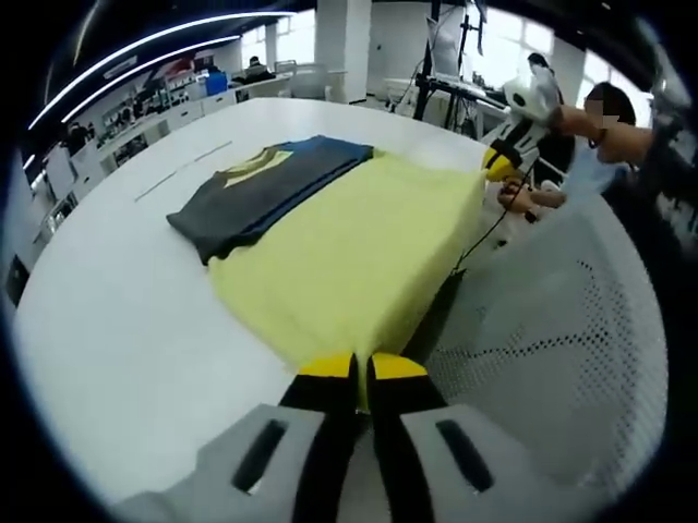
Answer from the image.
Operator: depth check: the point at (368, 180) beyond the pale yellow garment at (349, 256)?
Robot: yes
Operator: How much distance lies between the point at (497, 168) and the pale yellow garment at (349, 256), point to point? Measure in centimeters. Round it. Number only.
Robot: 25
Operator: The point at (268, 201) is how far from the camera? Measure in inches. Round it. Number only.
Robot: 11
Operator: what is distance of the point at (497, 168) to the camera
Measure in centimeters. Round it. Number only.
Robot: 27
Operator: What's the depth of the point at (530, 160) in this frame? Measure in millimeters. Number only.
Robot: 245
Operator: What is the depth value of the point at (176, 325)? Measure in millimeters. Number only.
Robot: 174
